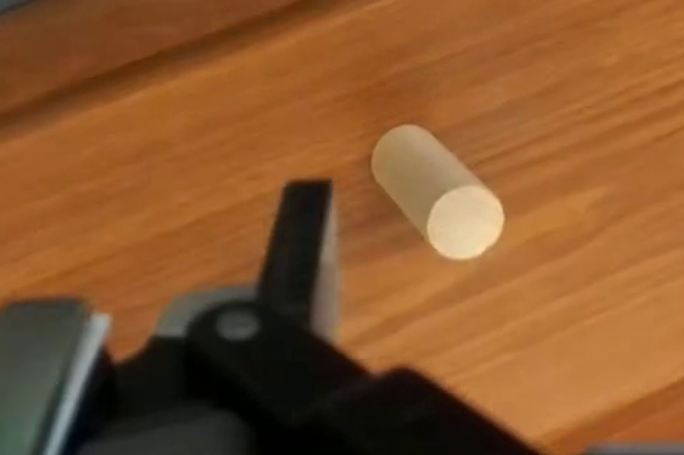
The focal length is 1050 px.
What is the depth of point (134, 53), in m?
1.111
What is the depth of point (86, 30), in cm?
109.3
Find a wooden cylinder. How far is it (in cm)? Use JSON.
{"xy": [450, 204], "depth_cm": 40.9}
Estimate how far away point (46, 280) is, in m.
0.432
